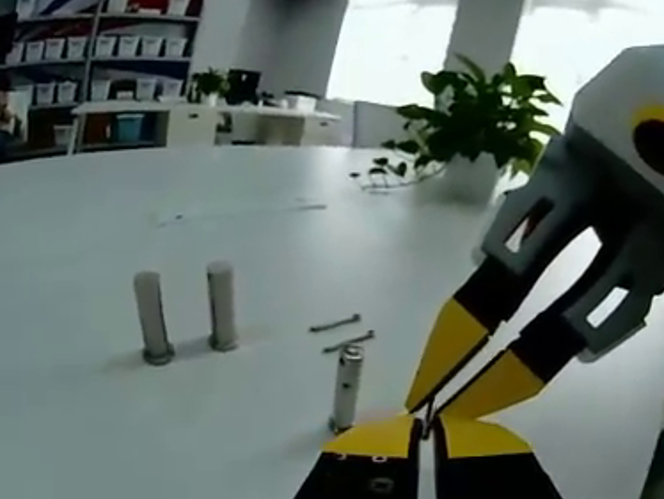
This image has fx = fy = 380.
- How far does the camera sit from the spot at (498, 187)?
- I'd estimate 37 in.
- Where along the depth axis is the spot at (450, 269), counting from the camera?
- Roughly 19 in from the viewpoint.
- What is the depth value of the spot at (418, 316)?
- About 14 in.
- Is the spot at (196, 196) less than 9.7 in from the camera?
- No
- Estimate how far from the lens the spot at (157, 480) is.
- Depth: 6 in.
